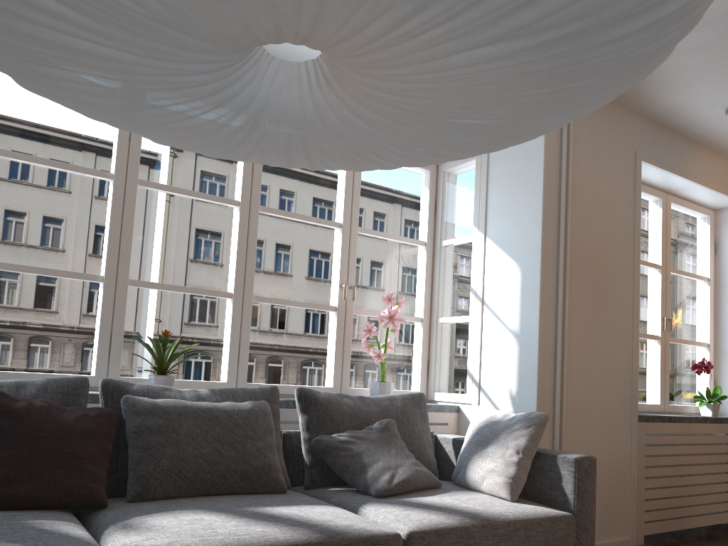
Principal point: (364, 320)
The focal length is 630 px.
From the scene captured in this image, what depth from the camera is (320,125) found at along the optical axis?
1.31 metres

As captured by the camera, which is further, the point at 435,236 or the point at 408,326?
the point at 408,326

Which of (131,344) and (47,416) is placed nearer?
(47,416)

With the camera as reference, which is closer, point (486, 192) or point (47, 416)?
point (47, 416)

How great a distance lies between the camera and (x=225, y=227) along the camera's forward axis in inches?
2096

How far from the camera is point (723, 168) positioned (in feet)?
15.7

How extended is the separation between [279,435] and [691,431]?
3023 mm

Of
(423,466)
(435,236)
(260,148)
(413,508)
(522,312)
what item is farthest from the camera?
(435,236)

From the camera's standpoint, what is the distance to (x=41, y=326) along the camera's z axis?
52.1 metres

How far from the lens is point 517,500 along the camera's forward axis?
2858 mm

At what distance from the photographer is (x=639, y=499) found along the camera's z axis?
3981 millimetres

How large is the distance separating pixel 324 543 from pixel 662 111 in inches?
141

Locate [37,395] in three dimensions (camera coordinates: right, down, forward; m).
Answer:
(-1.25, 0.29, 2.41)

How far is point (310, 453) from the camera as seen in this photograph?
2.98m

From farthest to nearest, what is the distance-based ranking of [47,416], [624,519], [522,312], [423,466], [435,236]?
[435,236]
[624,519]
[522,312]
[423,466]
[47,416]

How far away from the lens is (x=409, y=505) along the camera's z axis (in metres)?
2.57

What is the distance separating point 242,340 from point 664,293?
315 centimetres

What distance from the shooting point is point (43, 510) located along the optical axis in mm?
2141

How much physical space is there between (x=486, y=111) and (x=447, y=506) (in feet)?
6.05

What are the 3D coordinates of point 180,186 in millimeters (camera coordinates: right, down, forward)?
(-15429, -11222, 52783)

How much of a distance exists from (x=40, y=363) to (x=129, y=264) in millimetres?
54887

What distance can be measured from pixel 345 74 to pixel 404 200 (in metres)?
54.3

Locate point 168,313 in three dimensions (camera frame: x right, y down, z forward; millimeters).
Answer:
(-16247, -531, 52150)
